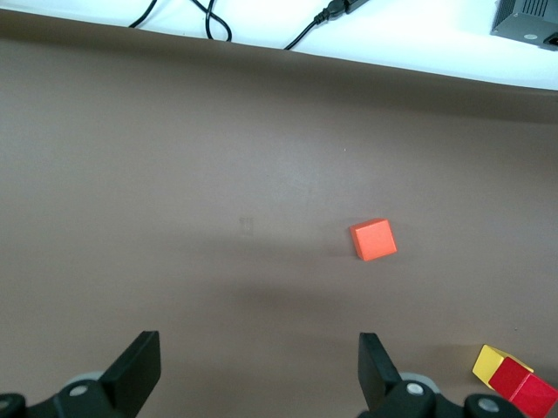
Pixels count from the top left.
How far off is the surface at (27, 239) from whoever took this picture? 54.1 centimeters
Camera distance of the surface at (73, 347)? 54.4 centimeters
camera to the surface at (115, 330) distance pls 54.2 centimeters
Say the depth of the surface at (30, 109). 53.4 centimeters
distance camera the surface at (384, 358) 12.6 centimeters
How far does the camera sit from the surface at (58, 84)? 53.2 centimeters
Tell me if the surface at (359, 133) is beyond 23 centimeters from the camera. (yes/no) yes
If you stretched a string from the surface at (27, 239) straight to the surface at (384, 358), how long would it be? 61.2 centimeters
